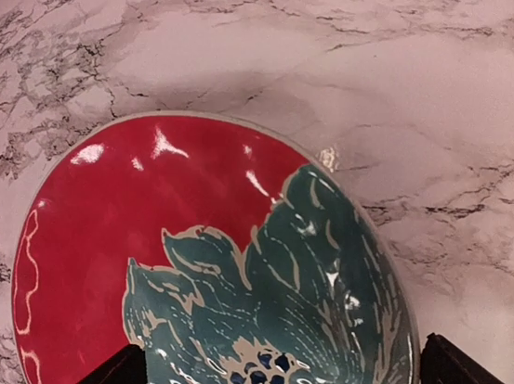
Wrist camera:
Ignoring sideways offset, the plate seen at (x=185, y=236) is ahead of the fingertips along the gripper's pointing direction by 5.1 cm.
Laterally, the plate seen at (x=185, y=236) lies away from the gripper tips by 4.0 cm to the left.
